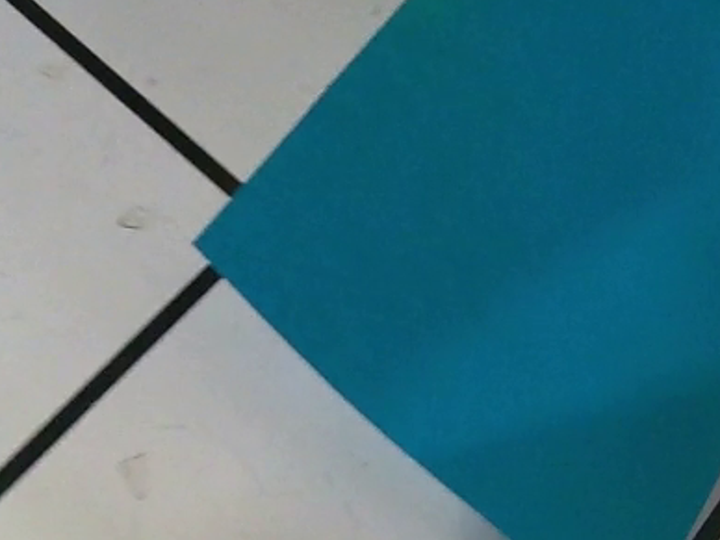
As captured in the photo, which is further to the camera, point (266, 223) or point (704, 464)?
point (704, 464)

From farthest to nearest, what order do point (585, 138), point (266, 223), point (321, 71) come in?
point (321, 71), point (585, 138), point (266, 223)

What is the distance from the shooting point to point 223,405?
0.13m

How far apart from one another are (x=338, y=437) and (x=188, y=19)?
0.09 meters

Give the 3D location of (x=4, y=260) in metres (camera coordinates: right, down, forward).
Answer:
(-0.065, -0.002, 0.133)

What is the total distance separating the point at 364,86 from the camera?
0.364ft

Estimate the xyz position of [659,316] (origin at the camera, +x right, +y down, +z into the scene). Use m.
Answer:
(0.054, 0.008, 0.133)

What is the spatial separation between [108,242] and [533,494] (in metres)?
0.09

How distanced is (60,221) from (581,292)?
3.77 inches

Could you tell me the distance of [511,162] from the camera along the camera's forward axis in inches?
4.82

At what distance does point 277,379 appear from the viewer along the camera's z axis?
0.433ft

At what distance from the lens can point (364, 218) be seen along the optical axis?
0.362 feet

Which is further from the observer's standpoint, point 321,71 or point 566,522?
point 321,71

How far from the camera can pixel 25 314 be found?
5.13 inches

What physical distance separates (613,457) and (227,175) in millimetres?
88

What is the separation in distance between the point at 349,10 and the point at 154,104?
0.05m

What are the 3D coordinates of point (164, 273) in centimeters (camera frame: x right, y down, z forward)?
(-3.6, 0.1, 13.6)

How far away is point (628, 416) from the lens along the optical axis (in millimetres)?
128

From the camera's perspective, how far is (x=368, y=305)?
0.11 m

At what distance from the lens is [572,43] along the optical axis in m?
0.13

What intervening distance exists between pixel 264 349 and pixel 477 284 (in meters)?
0.04

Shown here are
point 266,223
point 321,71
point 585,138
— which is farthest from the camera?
point 321,71

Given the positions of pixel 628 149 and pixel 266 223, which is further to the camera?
pixel 628 149
